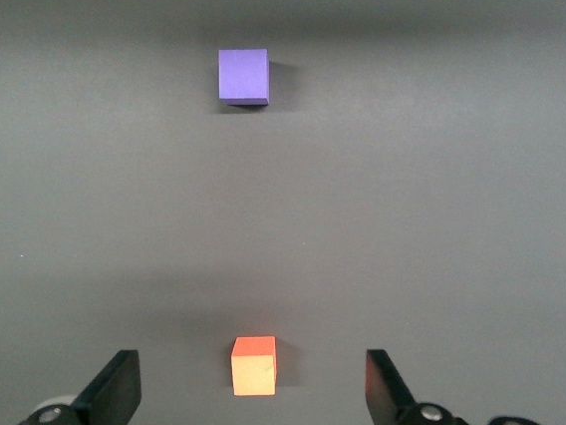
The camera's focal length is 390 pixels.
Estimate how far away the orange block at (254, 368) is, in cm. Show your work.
True size ≈ 8.1 cm
Edges: (253, 337), (255, 394)
Size in pixels = √((255 - 253)² + (394 - 337)²) = 57 px
Depth = focal length · true size / size in pixels = 390 · 8.1 / 57 = 55.4 cm
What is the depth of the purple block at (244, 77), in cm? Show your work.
True size ≈ 6.2 cm
Edges: (219, 77), (268, 77)
Size in pixels = 268 - 219 = 49 px
Depth = focal length · true size / size in pixels = 390 · 6.2 / 49 = 49.3 cm
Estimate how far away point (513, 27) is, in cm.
51.9
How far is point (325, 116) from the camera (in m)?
0.551
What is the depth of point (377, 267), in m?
0.582
